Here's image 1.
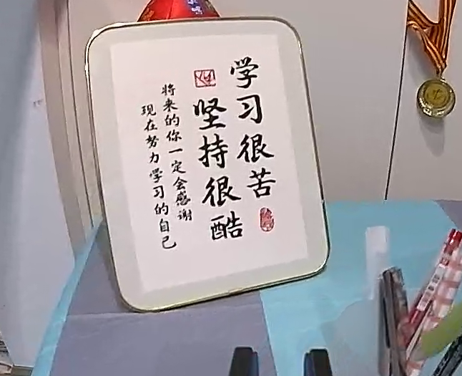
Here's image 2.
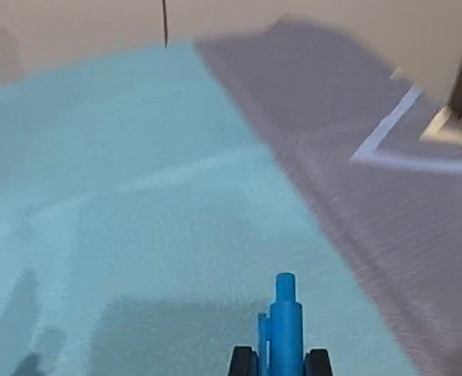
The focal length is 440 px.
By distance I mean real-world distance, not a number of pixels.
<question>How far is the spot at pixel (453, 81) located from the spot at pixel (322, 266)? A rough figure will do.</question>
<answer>Close to 72 centimeters.</answer>
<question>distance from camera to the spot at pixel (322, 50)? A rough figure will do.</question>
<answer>Roughly 40 centimeters.</answer>
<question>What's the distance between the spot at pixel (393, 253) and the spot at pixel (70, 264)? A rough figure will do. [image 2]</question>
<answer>Somewhere around 17 centimeters.</answer>
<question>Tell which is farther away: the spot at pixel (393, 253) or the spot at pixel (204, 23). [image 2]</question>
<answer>The spot at pixel (204, 23) is further.</answer>
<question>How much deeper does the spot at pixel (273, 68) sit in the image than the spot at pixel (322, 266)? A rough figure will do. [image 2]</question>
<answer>I'd say 15 centimeters.</answer>
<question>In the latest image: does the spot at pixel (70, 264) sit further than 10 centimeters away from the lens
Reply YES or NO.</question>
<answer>YES</answer>
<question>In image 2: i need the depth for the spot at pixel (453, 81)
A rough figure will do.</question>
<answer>Around 77 centimeters.</answer>
